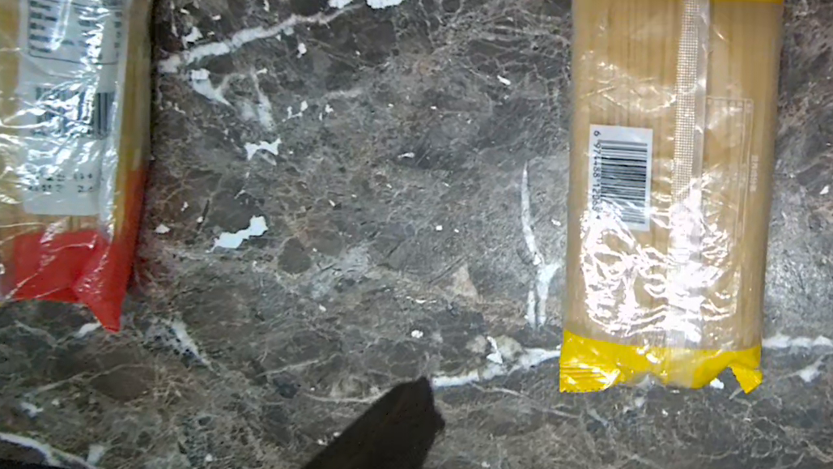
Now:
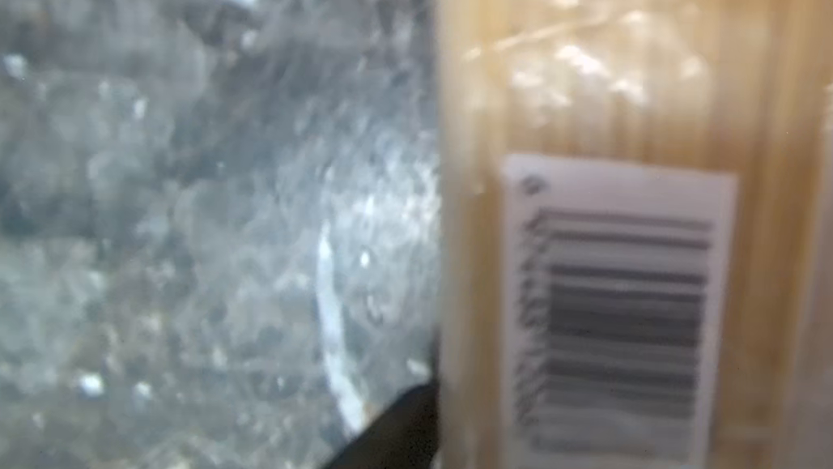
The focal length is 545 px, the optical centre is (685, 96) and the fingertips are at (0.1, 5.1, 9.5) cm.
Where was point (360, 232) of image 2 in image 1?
[538, 166]
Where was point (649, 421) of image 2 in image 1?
[632, 208]
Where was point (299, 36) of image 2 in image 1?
[522, 95]
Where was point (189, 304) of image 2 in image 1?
[476, 195]
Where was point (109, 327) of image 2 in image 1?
[448, 204]
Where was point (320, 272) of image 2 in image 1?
[522, 182]
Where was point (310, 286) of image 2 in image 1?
[519, 187]
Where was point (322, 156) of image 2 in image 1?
[526, 138]
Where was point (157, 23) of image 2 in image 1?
[478, 93]
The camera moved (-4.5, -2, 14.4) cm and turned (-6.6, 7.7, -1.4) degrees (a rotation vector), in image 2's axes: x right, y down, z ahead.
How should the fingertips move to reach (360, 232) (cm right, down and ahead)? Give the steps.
Match in image 1: (538, 166)
Lens distortion: small
With the camera's turn undone = (538, 166) rotated by (6.6, -7.7, 1.4) degrees = (456, 100)
Parallax in y = 100 - 232 = -132 px
Pixels from centre = 100 - 96 = 4 px
Depth = (focal length * move down - pixels from centre * move ahead) / parallax = (545 * (-2) - 4 * 14.4) / (-132) = (-1090 - 57.6) / (-132) = -1147.6 / (-132) = 8.7 cm
Right of the camera: about -5.2 cm
Down from the camera: about 2.0 cm
Offset = (right, down, depth) - fingertips = (-5.2, 2.0, 8.7) - (0.1, 5.1, 9.5) = (-5.3, -3.1, -0.8) cm
If I closed now, would that point be between the fingertips? no
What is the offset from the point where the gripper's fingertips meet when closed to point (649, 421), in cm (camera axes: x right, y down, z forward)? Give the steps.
Match in image 1: (632, 208)
Lens distortion: small
With the camera's turn undone = (632, 208) rotated by (6.6, -7.7, 1.4) degrees = (556, 143)
Parallax in y = 143 - 421 = -278 px
Pixels from centre = 143 - 96 = 47 px
Depth = (focal length * move down - pixels from centre * move ahead) / parallax = (545 * (-2) - 47 * 14.4) / (-278) = (-1090 - 676.8) / (-278) = -1766.8 / (-278) = 6.4 cm
Right of the camera: about -0.4 cm
Down from the camera: about 3.5 cm
Offset = (right, down, depth) - fingertips = (-0.4, 3.5, 6.4) - (0.1, 5.1, 9.5) = (-0.5, -1.6, -3.1) cm
If I closed now, would that point be between the fingertips? no
